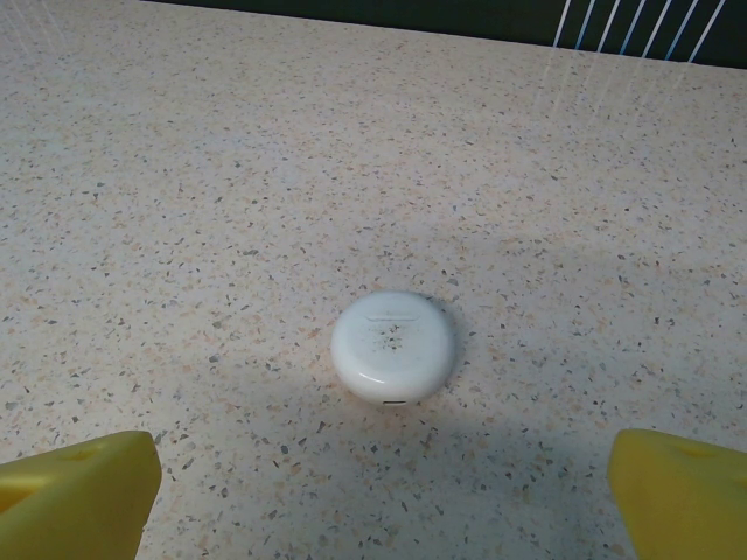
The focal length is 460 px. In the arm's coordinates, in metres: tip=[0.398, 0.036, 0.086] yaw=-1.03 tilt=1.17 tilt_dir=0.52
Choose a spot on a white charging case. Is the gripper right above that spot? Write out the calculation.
White charging case: pixel (392, 338)
Spot straight below the gripper: (372, 538)
Error right in the image ≈ 0.007 m
Error up in the image ≈ 0.064 m
Image right, in the arm's axes = (cos(yaw), sin(yaw)) = (cos(-1.03), sin(-1.03)) = (0.515, -0.857)
Image up, in the arm's axes = (-sin(yaw), cos(yaw)) = (0.857, 0.515)
Move = error right × image right + error up × image up = 0.007 × (0.515, -0.857) + 0.064 × (0.857, 0.515) = (0.058, 0.027) m
Target = tip + move = (0.398, 0.036) + (0.058, 0.027) = (0.456, 0.063) m
Length of the move = √(0.058² + 0.027²) = 0.064 m
Lined up (within 0.02 m)? 0.064 ≥ 0.02, so no
